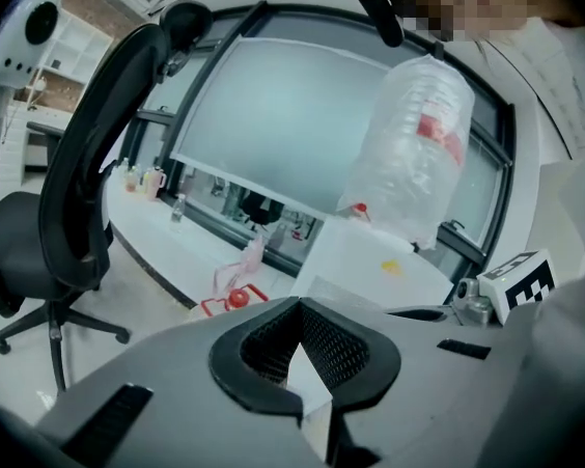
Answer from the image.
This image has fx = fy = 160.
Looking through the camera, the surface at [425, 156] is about 22.7 centimeters away.
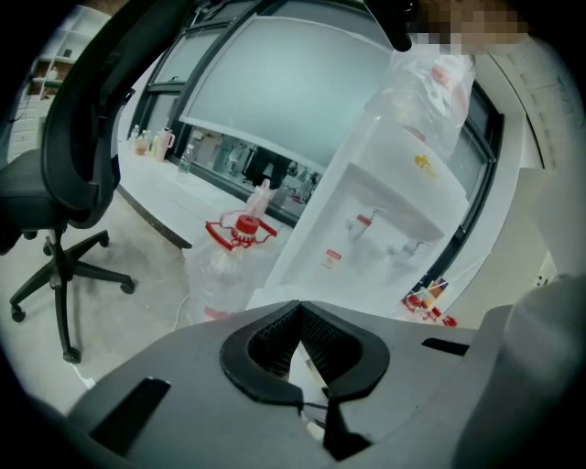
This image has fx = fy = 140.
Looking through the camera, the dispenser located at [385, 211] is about 23.9 centimeters away.
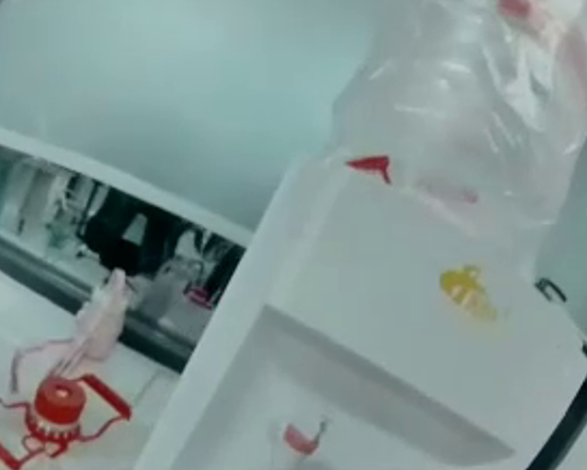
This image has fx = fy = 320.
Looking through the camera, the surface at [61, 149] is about 84.9 centimeters away.
